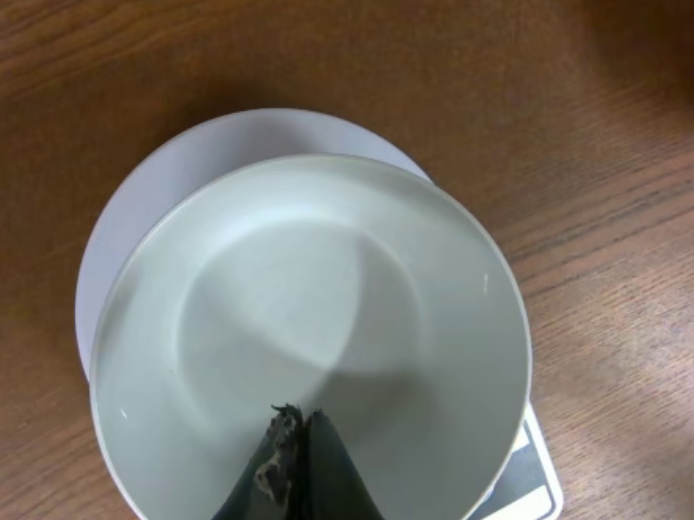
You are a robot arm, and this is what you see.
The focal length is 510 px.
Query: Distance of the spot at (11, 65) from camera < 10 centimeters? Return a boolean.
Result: False
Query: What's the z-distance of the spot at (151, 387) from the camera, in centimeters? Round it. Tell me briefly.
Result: The spot at (151, 387) sits about 15 centimeters away.
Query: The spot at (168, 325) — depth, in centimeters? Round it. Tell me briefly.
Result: That's 16 centimeters.
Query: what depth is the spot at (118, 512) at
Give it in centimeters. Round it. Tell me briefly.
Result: 21 centimeters from the camera.
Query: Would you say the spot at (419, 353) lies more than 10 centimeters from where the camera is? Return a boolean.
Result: True
